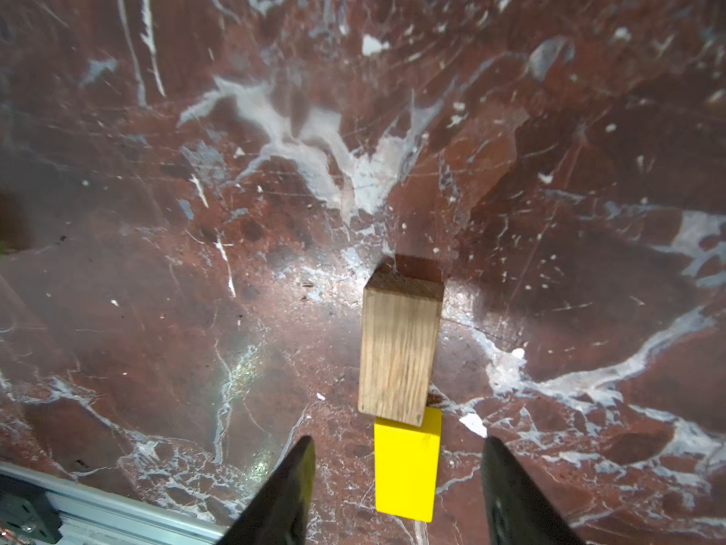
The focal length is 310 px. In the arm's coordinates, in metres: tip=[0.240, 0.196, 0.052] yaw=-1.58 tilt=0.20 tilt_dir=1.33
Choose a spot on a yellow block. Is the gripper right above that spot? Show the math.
Yellow block: at (407, 467)
Where the gripper would land: (414, 374)
Error right in the picture ≈ -0.003 m
Error up in the picture ≈ -0.053 m
Picture right, in the arm's axes = (cos(yaw), sin(yaw)) = (cos(-1.58), sin(-1.58)) = (-0.009, -1.000)
Picture up, in the arm's axes = (-sin(yaw), cos(yaw)) = (1.000, -0.009)
Move = error right * picture right + error up * picture up = -0.003 * (-0.009, -1.000) + (-0.053) * (1.000, -0.009) = (-0.053, 0.003) m
Goal = tip + move = (0.240, 0.196) + (-0.053, 0.003) = (0.187, 0.199) m
Distance to move = sqrt((-0.053)^2 + 0.003^2) = 0.053 m
Lined up (within 0.02 m)? 0.053 >= 0.02, so no
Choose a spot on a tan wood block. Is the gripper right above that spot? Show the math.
Tan wood block: at (401, 349)
Where the gripper would land: (414, 374)
Error right in the picture ≈ -0.005 m
Error up in the picture ≈ 0.011 m
Picture right, in the arm's axes = (cos(yaw), sin(yaw)) = (cos(-1.58), sin(-1.58)) = (-0.009, -1.000)
Picture up, in the arm's axes = (-sin(yaw), cos(yaw)) = (1.000, -0.009)
Move = error right * picture right + error up * picture up = -0.005 * (-0.009, -1.000) + 0.011 * (1.000, -0.009) = (0.011, 0.005) m
Goal = tip + move = (0.240, 0.196) + (0.011, 0.005) = (0.251, 0.201) m
Distance to move = sqrt(0.011^2 + 0.005^2) = 0.012 m
Lined up (within 0.02 m)? 0.012 < 0.02, so yes
